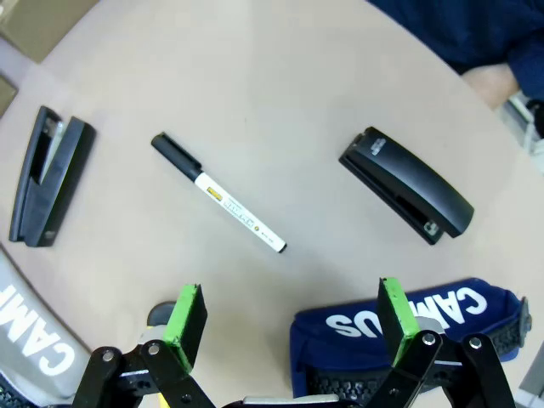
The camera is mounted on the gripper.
From the black stapler at pixel x=407, y=198, how far is the point at x=108, y=78 in millimetres? Answer in JSON.
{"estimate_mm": 289}
please estimate depth for the black stapler at pixel x=407, y=198
(Unit: millimetres) Answer in JSON.
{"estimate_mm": 236}
Which is closer to where the photo was taken from, the point at x=449, y=305 or the navy blue fabric pouch at pixel x=361, y=344? Answer in JSON.
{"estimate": "navy blue fabric pouch at pixel x=361, y=344"}
Check: the thin black-capped white marker at pixel x=219, y=194 nearer than 100 mm to camera? Answer in JSON.
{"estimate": false}
What depth would a depth sensor at the camera report for the point at x=518, y=242 in millimetres? Answer in JSON.
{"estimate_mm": 281}
i need the depth for the point at x=424, y=226
(Unit: millimetres) Answer in JSON.
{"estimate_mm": 261}
quick q: the point at x=108, y=78 under 110 mm from the cam? Answer in JSON.
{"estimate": false}
What's the range from the camera to the point at x=277, y=280 in millimetres? Answer in JSON.
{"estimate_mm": 249}
